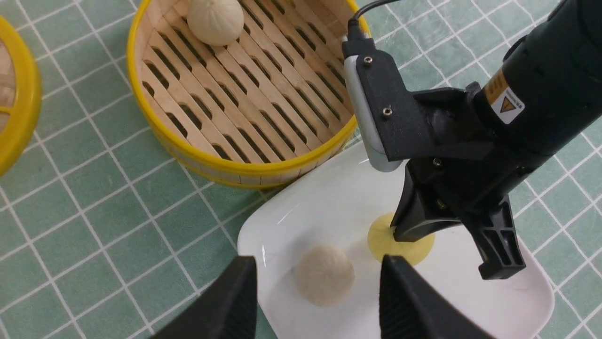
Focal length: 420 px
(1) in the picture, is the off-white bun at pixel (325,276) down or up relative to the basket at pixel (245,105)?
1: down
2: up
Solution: 1: down
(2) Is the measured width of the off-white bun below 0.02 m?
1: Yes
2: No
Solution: 2: No
